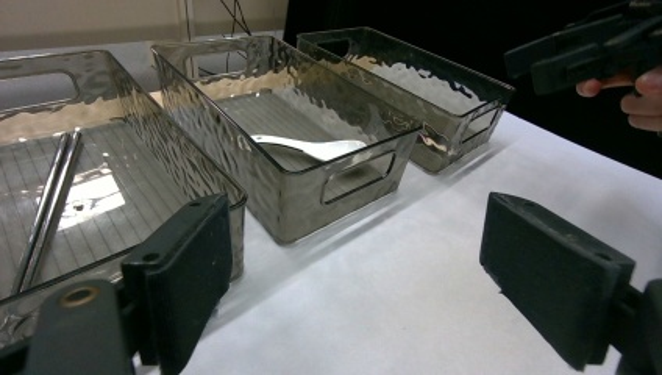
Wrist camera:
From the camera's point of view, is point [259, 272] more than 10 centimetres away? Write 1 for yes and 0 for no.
1
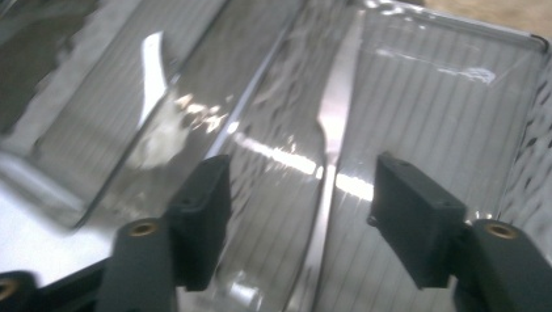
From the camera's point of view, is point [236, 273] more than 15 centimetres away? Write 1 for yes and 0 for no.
1
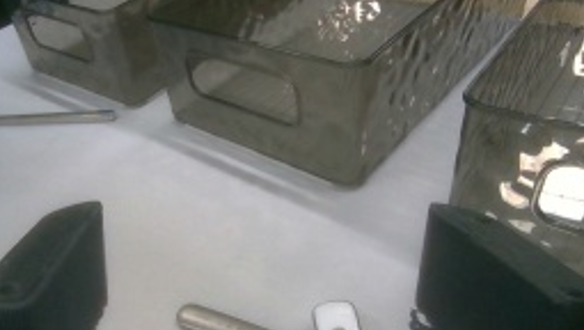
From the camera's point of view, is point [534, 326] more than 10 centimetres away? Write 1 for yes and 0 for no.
0
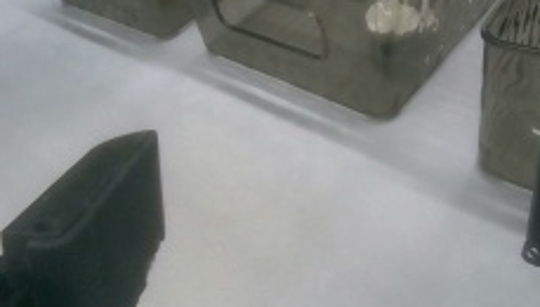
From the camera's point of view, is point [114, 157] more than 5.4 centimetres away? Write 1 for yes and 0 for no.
1
